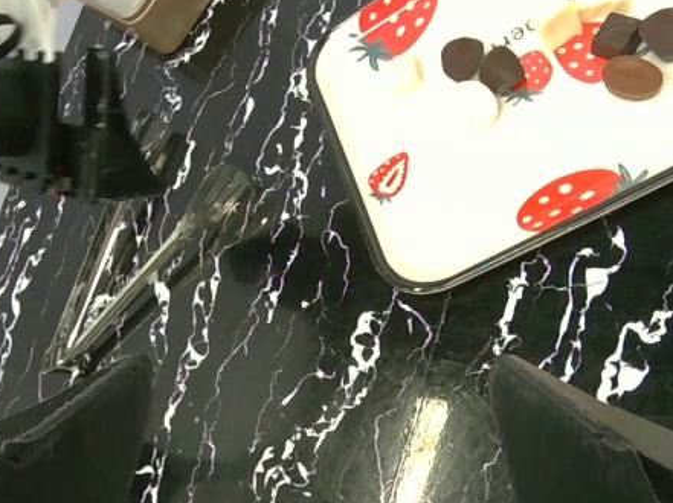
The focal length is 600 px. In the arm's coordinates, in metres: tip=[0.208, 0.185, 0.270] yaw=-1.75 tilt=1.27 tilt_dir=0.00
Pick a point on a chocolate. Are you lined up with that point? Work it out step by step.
Chocolate: at (666, 31)
Spot straight below the gripper: (537, 452)
Offset right in the image ≈ 0.116 m
Offset up in the image ≈ 0.246 m
Image right, in the arm's axes = (cos(yaw), sin(yaw)) = (cos(-1.75), sin(-1.75)) = (-0.178, -0.984)
Image up, in the arm's axes = (-sin(yaw), cos(yaw)) = (0.984, -0.178)
Move = offset right * image right + offset up * image up = 0.116 * (-0.178, -0.984) + 0.246 * (0.984, -0.178) = (0.221, -0.158) m
Goal = tip + move = (0.208, 0.185) + (0.221, -0.158) = (0.429, 0.027) m
Length of the move = sqrt(0.221^2 + (-0.158)^2) = 0.272 m
Lined up (within 0.02 m)? 0.272 >= 0.02, so no
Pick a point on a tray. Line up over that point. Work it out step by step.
Tray: at (452, 214)
Spot straight below the gripper: (537, 452)
Offset right in the image ≈ -0.035 m
Offset up in the image ≈ 0.165 m
Image right, in the arm's axes = (cos(yaw), sin(yaw)) = (cos(-1.75), sin(-1.75)) = (-0.178, -0.984)
Image up, in the arm's axes = (-sin(yaw), cos(yaw)) = (0.984, -0.178)
Move = offset right * image right + offset up * image up = -0.035 * (-0.178, -0.984) + 0.165 * (0.984, -0.178) = (0.169, 0.005) m
Goal = tip + move = (0.208, 0.185) + (0.169, 0.005) = (0.377, 0.190) m
Length of the move = sqrt(0.169^2 + 0.005^2) = 0.169 m
Already lined up (within 0.02 m)? 0.169 >= 0.02, so no
